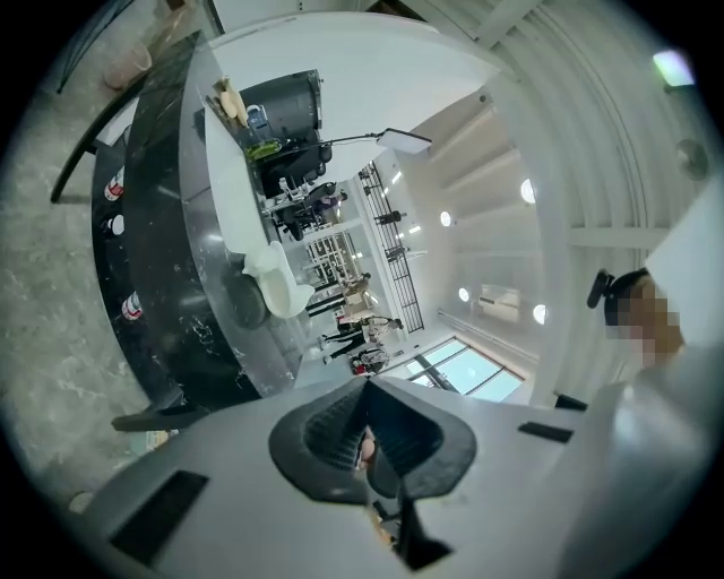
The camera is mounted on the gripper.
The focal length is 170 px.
viewer distance to the spot at column 292, row 314	373 millimeters
the spot at column 364, row 371 vs the spot at column 303, row 352 nearer	the spot at column 303, row 352
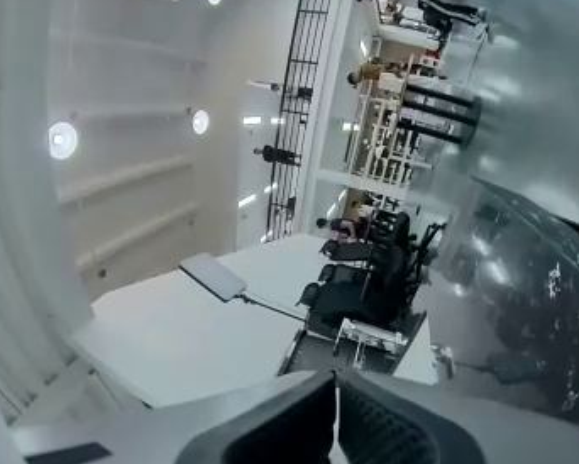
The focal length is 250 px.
viewer distance to the spot at column 242, row 144	6254 millimeters
the spot at column 515, row 139 vs the spot at column 325, row 14 nearer	the spot at column 515, row 139
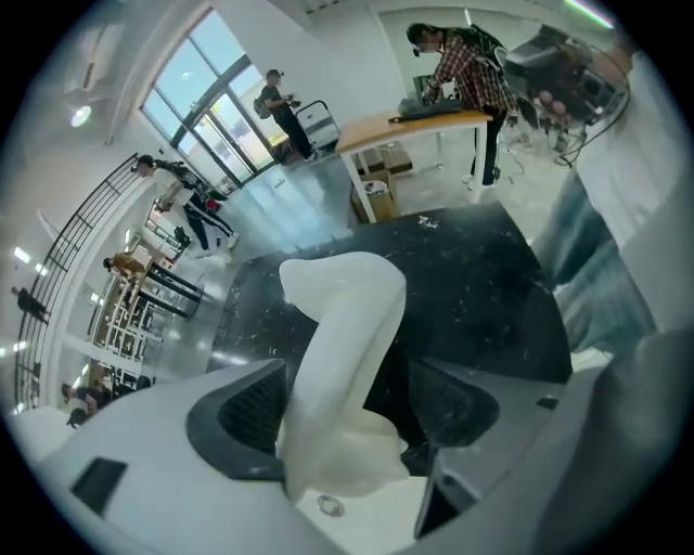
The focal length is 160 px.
viewer distance to the spot at column 435, row 230	188 millimeters
the spot at column 402, row 327 vs the spot at column 453, row 237 nearer	the spot at column 402, row 327
